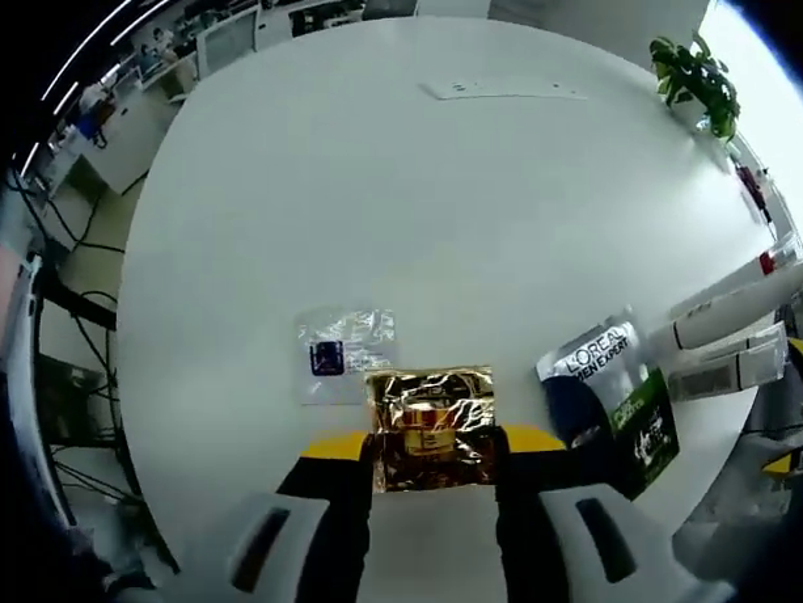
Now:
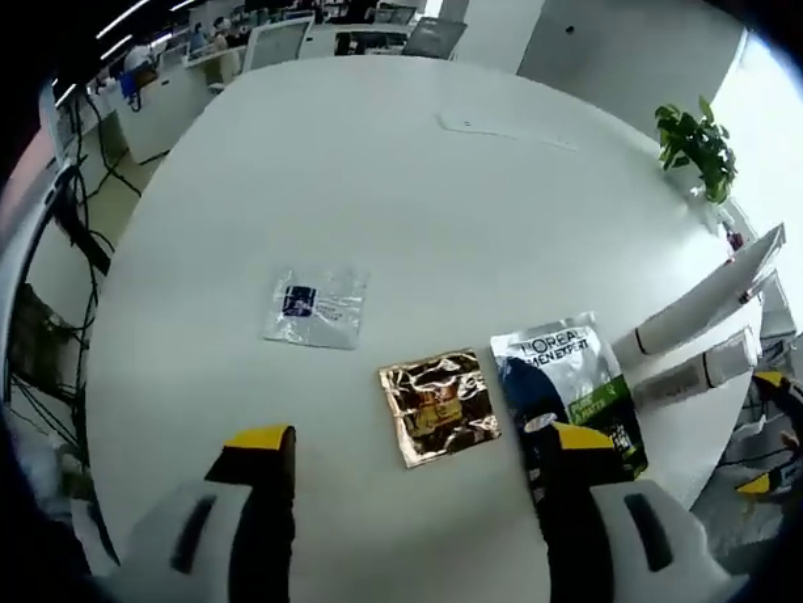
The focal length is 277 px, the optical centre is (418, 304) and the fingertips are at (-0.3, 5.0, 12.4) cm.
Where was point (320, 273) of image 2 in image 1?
[339, 318]
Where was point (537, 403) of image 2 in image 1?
[581, 418]
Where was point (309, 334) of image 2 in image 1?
[347, 391]
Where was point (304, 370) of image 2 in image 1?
[351, 427]
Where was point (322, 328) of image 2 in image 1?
[358, 383]
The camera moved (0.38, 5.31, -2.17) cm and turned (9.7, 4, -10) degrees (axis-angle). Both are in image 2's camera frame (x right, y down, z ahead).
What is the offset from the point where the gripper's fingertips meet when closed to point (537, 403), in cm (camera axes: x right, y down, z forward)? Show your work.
Match in image 1: (581, 418)
Lens distortion: too large to triangulate
Estimated depth ~ 16.3 cm
Right of the camera ~ 7.9 cm
Down from the camera ~ 6.6 cm
From the fingertips = (right, down, depth) - fingertips = (7.9, 6.6, 16.3) - (-0.3, 5.0, 12.4) = (8.2, 1.6, 3.9) cm
Between the fingers? no
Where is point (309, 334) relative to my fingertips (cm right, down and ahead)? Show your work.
Match in image 1: (347, 391)
Lens distortion: small
Without the rotation = (347, 391) rotated by (-9.7, -4, 10) degrees = (301, 431)
Parallax in y = 431 - 334 = 97 px
Pixels from centre = 431 - 304 = 127 px
Depth = (focal length * move down - pixels from centre * move ahead) / parallax = (277 * 5.31 - 127 * (-2.17)) / 97 = (1470.87 - (-275.59)) / 97 = 1746.46 / 97 = 18.0 cm
Right of the camera ~ -7.5 cm
Down from the camera ~ 2.1 cm
From the fingertips = (right, down, depth) - fingertips = (-7.5, 2.1, 18.0) - (-0.3, 5.0, 12.4) = (-7.2, -2.9, 5.6) cm
Between the fingers? no
